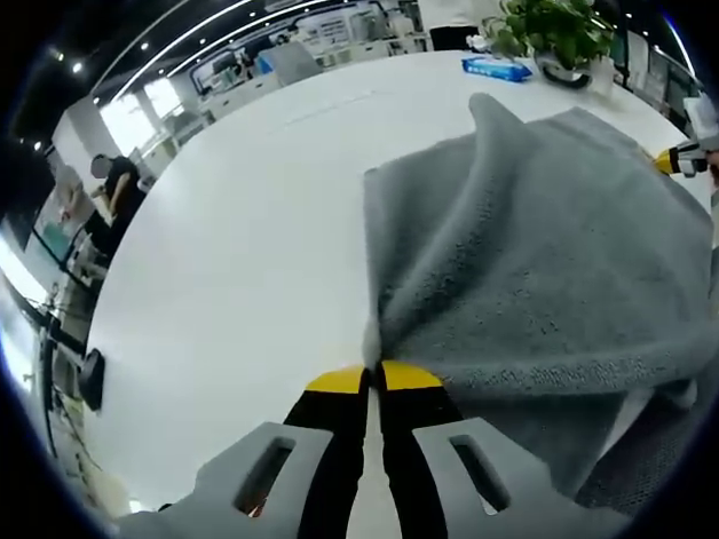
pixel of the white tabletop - [232, 247]
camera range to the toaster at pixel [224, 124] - no toaster visible
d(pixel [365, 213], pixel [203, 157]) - 21 inches
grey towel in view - YES
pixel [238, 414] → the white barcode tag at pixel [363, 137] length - not in the image
